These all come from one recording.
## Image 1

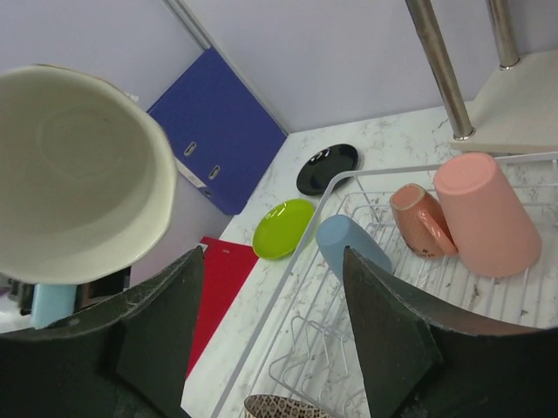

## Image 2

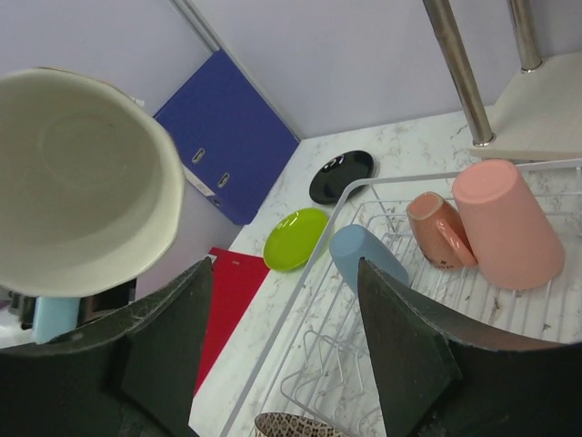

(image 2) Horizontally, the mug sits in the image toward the right.
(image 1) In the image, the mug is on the right.
